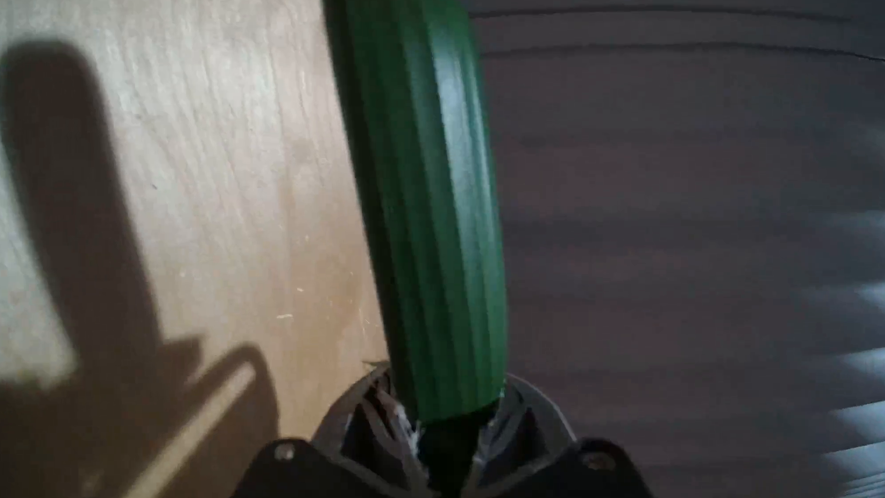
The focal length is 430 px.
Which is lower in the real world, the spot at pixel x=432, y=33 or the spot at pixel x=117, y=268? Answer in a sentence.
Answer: The spot at pixel x=117, y=268 is lower.
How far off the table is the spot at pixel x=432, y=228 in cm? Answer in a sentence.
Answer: It's 9 centimeters up.
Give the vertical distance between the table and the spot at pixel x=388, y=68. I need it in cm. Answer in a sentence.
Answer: It's 8 centimeters up.
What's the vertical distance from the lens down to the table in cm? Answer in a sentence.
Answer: It's 10 centimeters up.
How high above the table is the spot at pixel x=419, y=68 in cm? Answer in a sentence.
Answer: It's 9 centimeters up.
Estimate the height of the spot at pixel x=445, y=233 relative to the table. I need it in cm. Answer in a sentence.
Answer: Its height is 9 centimeters.
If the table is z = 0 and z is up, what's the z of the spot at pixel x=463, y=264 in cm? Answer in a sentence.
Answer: It's 9 centimeters up.
